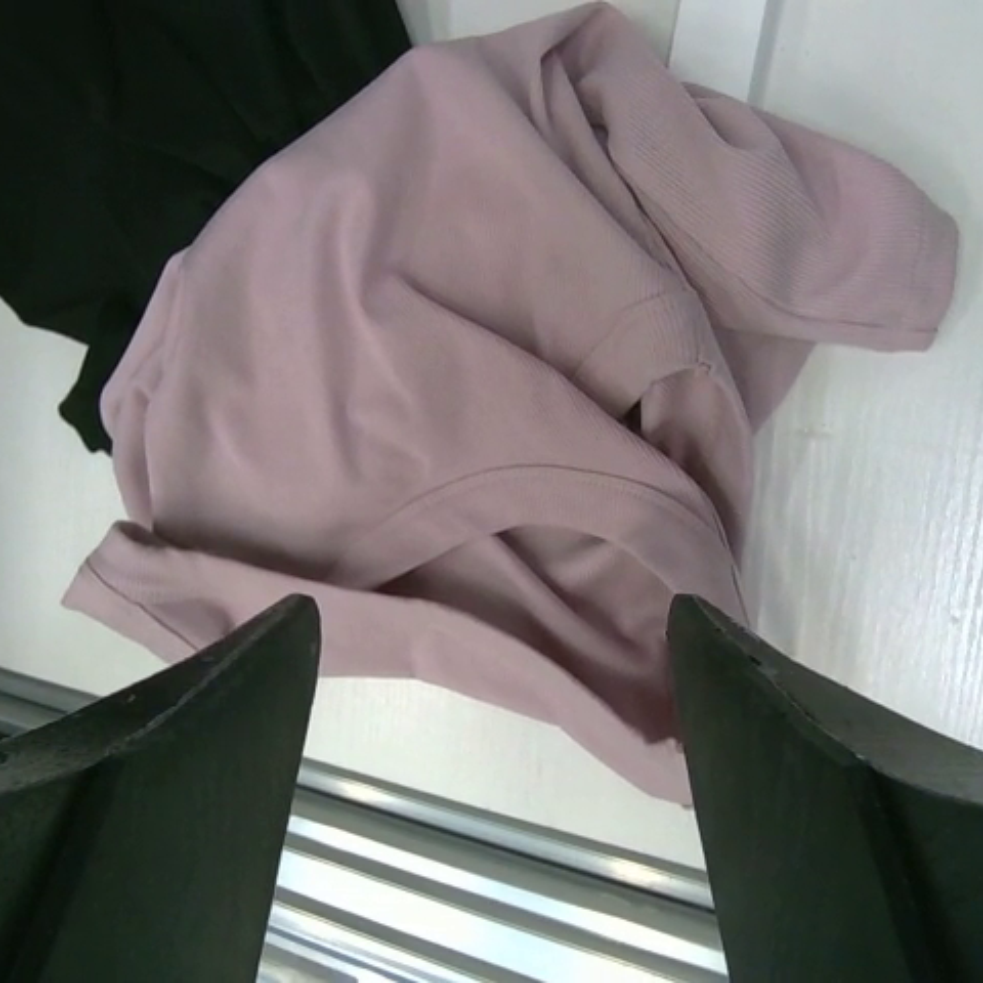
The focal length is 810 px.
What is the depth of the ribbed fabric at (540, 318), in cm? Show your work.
True span ≈ 24.7 cm
Endpoints: (353, 674), (669, 74)
Span in the image = √((669 - 353)² + (674 - 74)²) = 678 px
Distance from the camera = focal length · true span / span in the image = 810 · 24.7 / 678 = 29.5 cm
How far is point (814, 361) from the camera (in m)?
0.280
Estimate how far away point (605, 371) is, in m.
0.286
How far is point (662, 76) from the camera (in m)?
0.254
